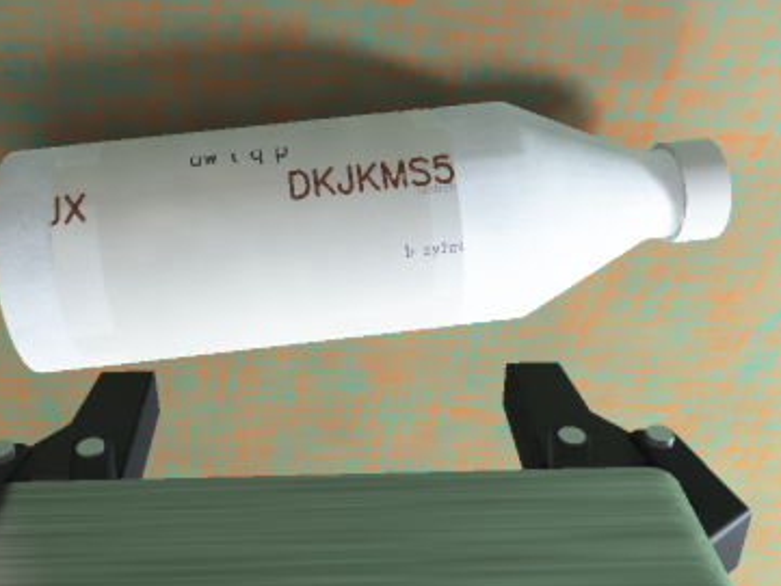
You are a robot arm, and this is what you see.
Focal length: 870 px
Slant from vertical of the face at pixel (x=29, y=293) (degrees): 64°
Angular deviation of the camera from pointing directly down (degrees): 45°
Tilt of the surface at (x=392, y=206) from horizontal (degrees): 48°
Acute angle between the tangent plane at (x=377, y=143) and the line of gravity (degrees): 7°
